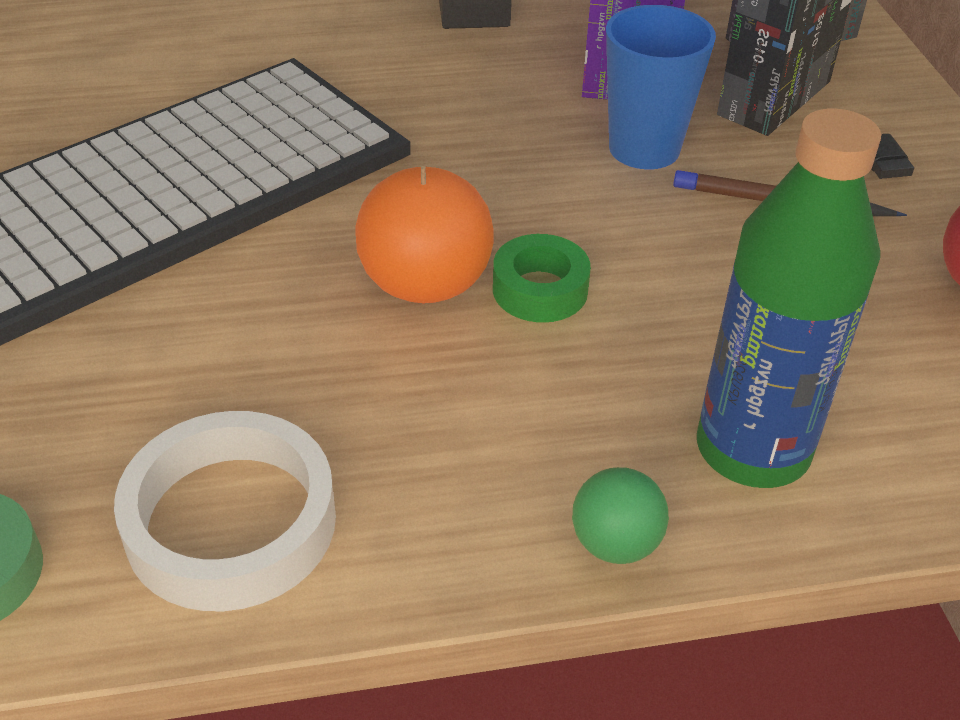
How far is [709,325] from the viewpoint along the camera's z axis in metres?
0.642

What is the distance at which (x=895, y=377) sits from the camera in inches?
24.25

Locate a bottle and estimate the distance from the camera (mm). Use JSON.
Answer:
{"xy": [793, 307], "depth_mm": 481}

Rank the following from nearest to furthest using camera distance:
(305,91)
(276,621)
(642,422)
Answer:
(276,621)
(642,422)
(305,91)

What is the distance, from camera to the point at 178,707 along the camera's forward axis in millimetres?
496

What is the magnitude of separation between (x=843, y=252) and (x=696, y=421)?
14.9 centimetres

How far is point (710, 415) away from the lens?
0.555 meters

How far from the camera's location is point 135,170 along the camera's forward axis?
2.316 feet

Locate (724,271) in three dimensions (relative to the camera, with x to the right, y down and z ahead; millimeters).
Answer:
(141, -51, 675)

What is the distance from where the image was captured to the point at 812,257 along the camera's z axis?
46.7 centimetres

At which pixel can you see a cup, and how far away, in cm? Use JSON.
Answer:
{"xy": [652, 82], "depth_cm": 69.2}

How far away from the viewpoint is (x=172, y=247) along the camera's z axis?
66.1 cm

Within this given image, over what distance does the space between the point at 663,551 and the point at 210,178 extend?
14.12 inches

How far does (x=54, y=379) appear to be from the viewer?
0.604 m

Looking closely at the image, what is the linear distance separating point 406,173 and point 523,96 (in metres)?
0.209

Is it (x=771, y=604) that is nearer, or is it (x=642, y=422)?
(x=771, y=604)

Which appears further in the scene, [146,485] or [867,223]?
[146,485]

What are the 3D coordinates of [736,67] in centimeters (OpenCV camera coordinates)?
(16.7, -19.0, 75.9)

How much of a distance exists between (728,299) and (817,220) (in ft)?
0.212
